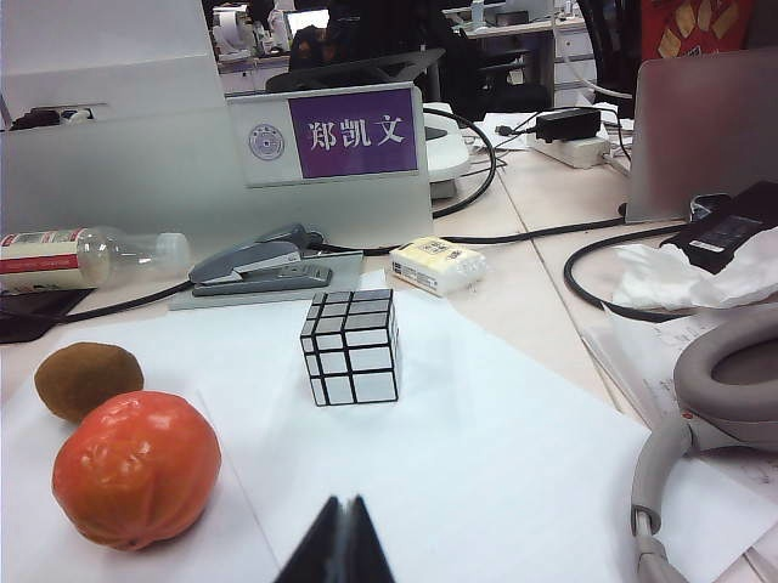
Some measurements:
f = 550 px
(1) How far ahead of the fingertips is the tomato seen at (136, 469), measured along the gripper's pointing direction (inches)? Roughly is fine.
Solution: 4 inches
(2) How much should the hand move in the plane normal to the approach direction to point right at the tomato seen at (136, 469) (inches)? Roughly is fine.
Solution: 4 inches to the left and 5 inches down
